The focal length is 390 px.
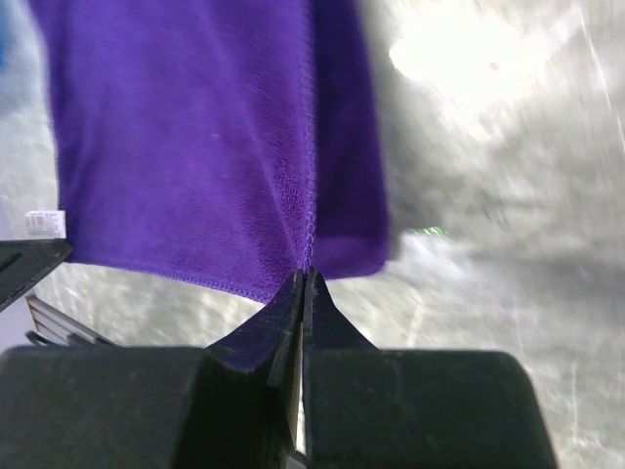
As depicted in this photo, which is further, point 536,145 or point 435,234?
point 435,234

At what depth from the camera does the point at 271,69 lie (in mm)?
186

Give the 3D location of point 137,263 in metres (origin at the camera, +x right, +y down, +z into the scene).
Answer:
(-0.129, 0.022, 0.269)

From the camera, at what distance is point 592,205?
0.13 m

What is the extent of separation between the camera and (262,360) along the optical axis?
0.07 meters

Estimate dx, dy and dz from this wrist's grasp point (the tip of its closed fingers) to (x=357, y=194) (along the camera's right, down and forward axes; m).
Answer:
(0.023, -0.036, 0.032)

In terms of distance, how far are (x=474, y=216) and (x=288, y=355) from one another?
11.4cm

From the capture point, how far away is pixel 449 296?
0.575ft

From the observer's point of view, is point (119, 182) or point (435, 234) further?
point (119, 182)

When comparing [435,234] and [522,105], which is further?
[435,234]

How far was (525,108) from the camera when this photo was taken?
0.14 metres

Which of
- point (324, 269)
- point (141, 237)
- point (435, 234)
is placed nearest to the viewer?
point (435, 234)

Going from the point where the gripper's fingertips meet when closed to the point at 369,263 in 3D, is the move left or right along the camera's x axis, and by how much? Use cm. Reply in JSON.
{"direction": "right", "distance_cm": 3.0}

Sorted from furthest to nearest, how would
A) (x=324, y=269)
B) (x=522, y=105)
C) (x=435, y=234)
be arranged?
1. (x=324, y=269)
2. (x=435, y=234)
3. (x=522, y=105)

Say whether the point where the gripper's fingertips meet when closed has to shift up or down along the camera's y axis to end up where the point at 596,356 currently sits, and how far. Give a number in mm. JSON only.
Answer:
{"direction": "down", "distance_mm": 29}

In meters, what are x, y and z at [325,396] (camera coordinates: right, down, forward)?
(0.000, 0.013, 0.031)

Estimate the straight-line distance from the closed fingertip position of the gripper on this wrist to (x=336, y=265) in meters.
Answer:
0.04

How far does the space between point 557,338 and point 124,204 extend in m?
0.27

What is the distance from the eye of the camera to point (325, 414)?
0.099 ft

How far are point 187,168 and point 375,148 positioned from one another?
12.9 cm

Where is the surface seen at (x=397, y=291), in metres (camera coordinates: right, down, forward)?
(0.039, 0.029, 0.192)

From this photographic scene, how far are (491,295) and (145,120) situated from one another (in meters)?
0.24

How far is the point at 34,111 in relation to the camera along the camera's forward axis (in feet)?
1.36

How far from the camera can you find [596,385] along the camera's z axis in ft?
0.49

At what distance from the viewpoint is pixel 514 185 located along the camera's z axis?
145 millimetres

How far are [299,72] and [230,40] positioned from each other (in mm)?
50

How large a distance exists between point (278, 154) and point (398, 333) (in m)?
0.11
